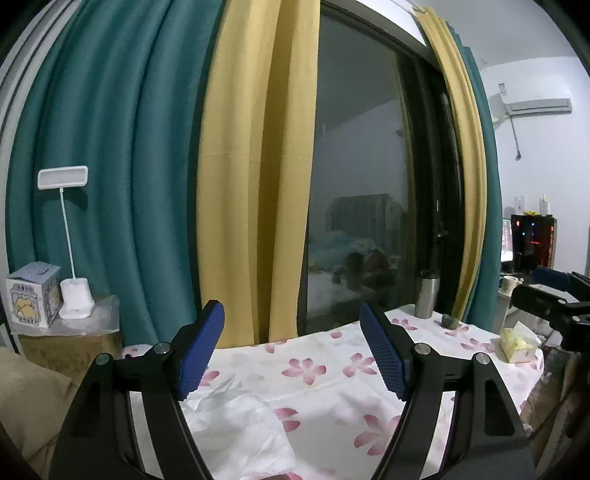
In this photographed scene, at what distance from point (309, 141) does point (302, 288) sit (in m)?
0.421

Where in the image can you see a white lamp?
(73, 302)

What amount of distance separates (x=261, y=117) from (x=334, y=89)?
49.8 cm

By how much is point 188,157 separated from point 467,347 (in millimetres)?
861

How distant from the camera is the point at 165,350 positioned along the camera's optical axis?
7.0cm

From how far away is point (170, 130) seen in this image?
15.85 inches

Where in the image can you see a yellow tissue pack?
[516,344]

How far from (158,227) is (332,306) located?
0.722 m

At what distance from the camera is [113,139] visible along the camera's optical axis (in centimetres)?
33.5

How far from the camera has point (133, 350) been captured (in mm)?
434

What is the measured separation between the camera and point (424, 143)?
3.248ft

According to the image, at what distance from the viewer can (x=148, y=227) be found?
0.411 m

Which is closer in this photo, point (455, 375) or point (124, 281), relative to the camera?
point (455, 375)

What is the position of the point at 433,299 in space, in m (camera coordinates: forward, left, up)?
(0.645, -0.476, -0.194)

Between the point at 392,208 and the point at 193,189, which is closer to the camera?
the point at 193,189

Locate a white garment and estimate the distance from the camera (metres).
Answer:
(239, 432), 0.224 metres

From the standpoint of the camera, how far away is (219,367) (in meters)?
0.459

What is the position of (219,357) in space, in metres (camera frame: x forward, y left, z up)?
(0.496, 0.182, -0.290)

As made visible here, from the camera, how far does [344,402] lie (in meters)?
0.351
